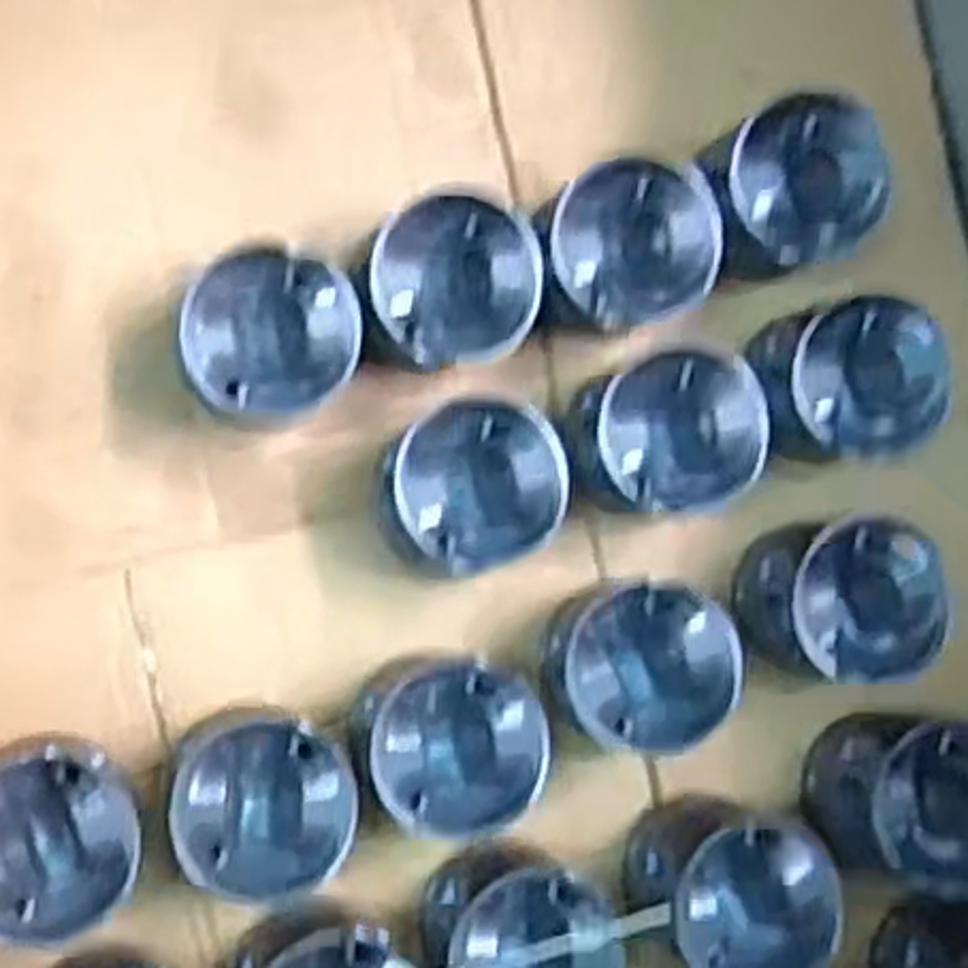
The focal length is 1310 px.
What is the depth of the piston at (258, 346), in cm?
67.5
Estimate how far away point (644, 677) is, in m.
0.658
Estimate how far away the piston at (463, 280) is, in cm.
69.3
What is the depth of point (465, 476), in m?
0.654
